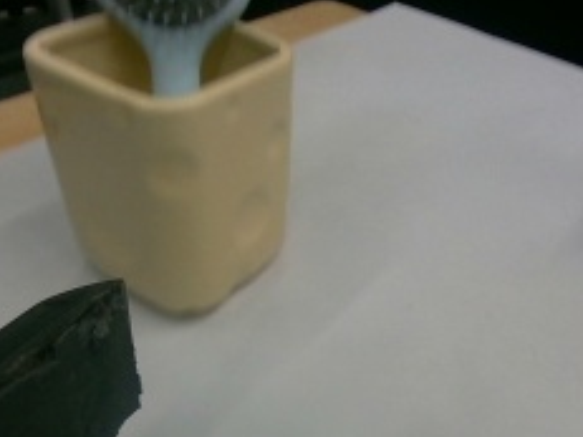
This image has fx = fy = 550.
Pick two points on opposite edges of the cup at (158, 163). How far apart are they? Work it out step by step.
Actual span ≈ 10.0 cm
Opposite edges: (52, 159), (289, 169)
Span in the image = sqrt((289 - 52)^2 + (169 - 159)^2) = 237 px
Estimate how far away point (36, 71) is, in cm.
20.1
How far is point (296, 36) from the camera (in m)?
0.570
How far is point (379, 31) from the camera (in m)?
0.560
